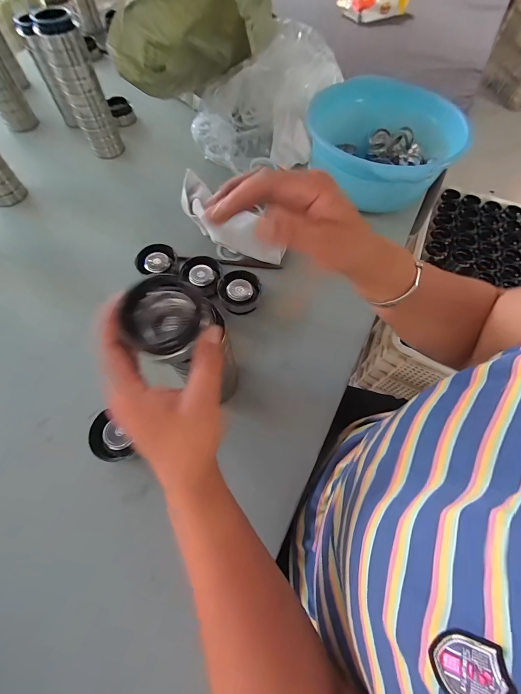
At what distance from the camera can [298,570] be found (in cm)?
34.2

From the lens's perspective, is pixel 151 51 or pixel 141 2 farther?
pixel 151 51

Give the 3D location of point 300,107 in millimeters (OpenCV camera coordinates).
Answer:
(82, -489, 592)

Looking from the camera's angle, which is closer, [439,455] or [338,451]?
[439,455]

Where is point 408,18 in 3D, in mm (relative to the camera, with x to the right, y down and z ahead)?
(503, -1118, 985)

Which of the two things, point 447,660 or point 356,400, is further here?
point 356,400

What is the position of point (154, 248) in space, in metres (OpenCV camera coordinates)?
(-0.176, -0.164, 0.483)

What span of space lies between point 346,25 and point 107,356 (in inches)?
57.90

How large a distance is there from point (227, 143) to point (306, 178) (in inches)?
21.10

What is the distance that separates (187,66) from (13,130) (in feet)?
1.454

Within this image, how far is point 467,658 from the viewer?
0.141 meters

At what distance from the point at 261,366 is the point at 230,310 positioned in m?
0.103

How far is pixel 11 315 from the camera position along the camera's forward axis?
18.06 inches

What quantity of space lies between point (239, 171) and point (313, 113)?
0.626ft

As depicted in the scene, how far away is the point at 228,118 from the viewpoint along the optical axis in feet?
2.273

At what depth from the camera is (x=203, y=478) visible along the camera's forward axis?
21.8 centimetres

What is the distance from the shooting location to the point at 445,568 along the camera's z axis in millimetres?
174

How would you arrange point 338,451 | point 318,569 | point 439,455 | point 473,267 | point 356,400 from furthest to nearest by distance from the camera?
point 473,267 → point 356,400 → point 338,451 → point 318,569 → point 439,455

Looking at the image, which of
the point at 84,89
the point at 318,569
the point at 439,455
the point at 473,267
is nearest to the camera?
the point at 439,455

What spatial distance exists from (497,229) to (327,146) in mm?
827

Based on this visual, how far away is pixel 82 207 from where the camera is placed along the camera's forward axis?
0.626m

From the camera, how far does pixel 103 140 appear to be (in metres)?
0.621

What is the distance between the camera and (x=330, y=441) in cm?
42.9
